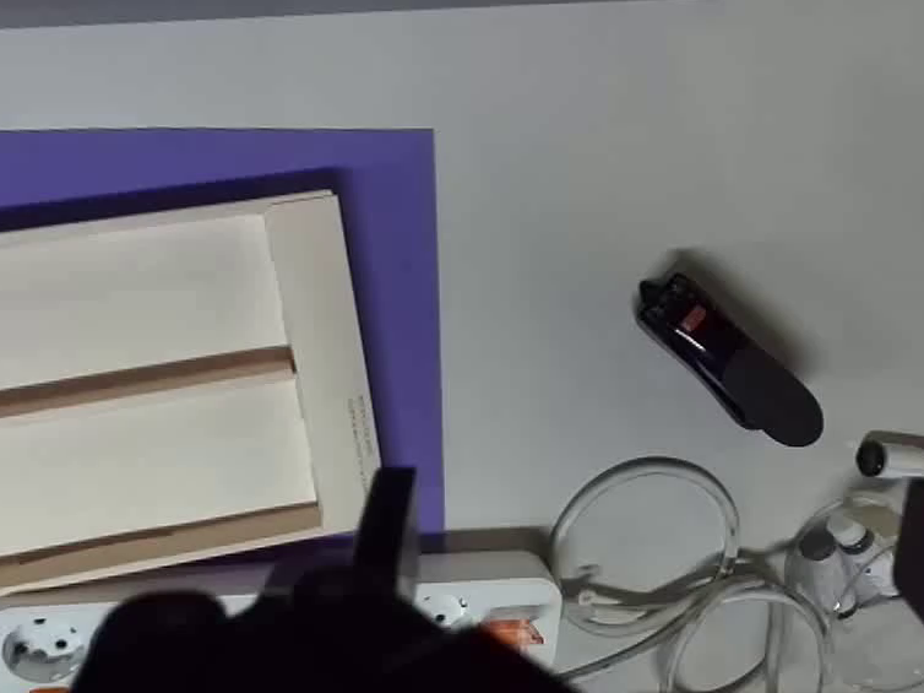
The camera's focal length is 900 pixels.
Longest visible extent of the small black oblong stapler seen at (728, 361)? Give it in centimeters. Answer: That's around 13.5 cm.
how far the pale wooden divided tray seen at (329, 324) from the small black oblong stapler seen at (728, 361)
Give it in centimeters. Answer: 22.2 cm
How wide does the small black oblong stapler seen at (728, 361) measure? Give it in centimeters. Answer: I'd say 3.7 cm.
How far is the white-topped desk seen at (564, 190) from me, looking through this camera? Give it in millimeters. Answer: 490 mm, roughly.
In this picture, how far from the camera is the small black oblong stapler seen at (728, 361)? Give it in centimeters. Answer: Its depth is about 50.5 cm.
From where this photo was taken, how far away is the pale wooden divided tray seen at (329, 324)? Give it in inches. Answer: That's 18.5 in.
